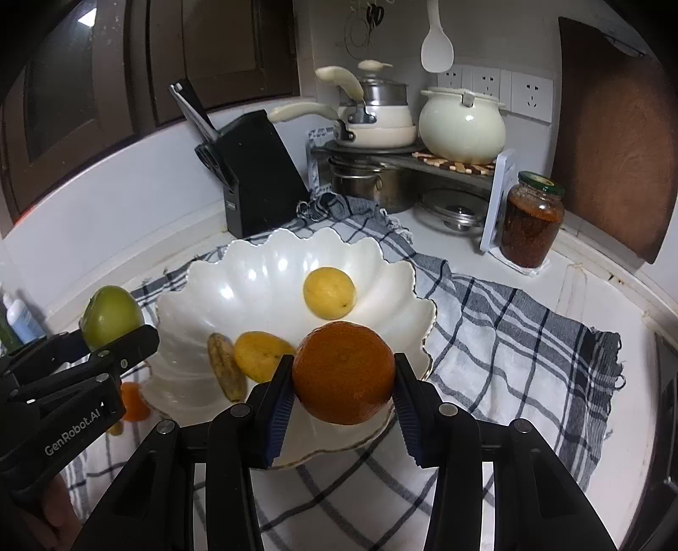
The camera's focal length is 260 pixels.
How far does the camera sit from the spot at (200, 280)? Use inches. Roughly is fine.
Roughly 11 inches.
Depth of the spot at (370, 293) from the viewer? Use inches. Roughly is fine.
Close to 12 inches.
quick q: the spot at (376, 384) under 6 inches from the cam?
Yes
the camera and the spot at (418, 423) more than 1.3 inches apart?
Yes
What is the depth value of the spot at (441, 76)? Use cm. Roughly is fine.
Somewhere near 39 centimetres.
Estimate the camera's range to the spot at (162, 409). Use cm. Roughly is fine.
Looks like 16 centimetres.
